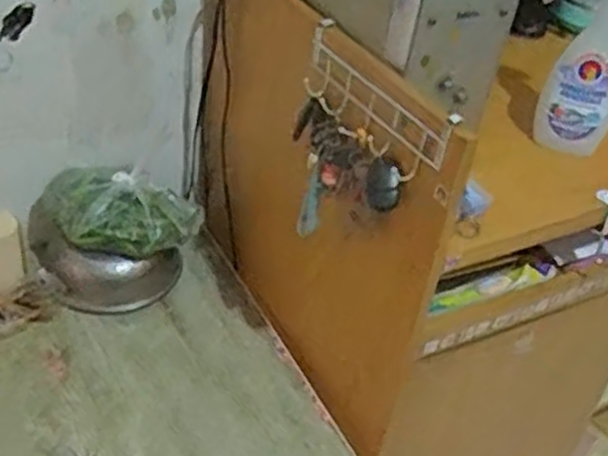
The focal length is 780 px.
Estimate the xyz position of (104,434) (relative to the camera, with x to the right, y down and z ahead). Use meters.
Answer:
(-0.262, 0.272, 1.020)

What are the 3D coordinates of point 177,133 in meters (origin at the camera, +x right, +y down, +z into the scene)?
(-0.209, -0.156, 1.291)

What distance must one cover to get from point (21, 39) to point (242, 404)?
603mm

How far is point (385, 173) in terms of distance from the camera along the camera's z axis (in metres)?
0.831

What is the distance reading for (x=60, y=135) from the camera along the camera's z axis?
1223 mm

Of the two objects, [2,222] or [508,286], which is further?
[2,222]

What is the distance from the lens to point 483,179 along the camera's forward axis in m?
1.040

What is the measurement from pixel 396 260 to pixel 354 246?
0.196ft

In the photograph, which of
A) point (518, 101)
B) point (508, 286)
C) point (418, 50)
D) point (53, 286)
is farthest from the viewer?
point (518, 101)

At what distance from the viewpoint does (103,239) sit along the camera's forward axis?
114.0 centimetres

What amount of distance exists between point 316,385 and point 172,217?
32.6 centimetres

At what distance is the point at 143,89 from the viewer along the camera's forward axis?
1232 millimetres

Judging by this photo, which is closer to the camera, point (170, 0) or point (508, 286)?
point (508, 286)

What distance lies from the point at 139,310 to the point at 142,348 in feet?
0.269

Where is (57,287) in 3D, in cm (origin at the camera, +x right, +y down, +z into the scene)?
(-35.9, 8.6, 112.9)

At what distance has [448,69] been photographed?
864 mm

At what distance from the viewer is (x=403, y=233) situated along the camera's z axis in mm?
871

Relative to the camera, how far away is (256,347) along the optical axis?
117.5 cm

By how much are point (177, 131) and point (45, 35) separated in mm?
266

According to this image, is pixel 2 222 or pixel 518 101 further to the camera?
pixel 518 101

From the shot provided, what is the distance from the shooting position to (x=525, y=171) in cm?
104.8

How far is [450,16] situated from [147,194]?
1.780ft

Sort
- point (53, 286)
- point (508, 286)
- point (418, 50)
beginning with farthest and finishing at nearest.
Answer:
point (53, 286) > point (508, 286) > point (418, 50)
